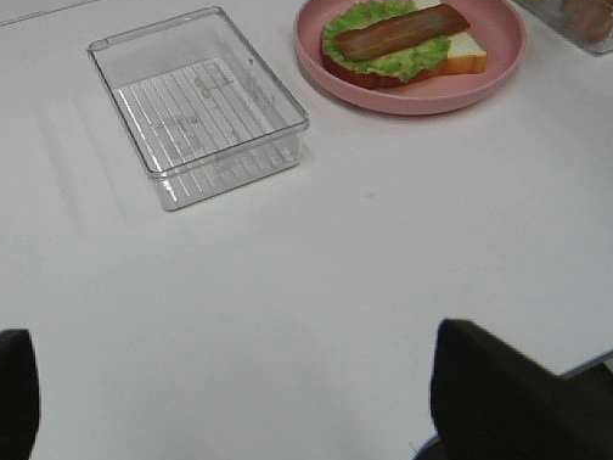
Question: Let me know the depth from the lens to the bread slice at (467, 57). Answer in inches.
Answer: 21.4 in from the camera.

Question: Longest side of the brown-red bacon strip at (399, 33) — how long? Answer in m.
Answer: 0.123 m.

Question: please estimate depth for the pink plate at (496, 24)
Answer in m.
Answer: Somewhere near 0.580 m.

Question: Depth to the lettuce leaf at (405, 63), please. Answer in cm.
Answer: It's about 53.6 cm away.

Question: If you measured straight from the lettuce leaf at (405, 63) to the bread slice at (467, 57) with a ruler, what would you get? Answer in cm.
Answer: Somewhere around 5.8 cm.

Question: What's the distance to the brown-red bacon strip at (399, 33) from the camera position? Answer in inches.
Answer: About 21.9 in.

